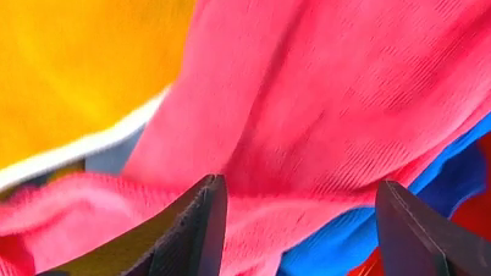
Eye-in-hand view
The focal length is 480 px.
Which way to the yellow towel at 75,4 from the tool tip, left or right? I'd say left.
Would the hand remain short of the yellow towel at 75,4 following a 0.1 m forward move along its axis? No
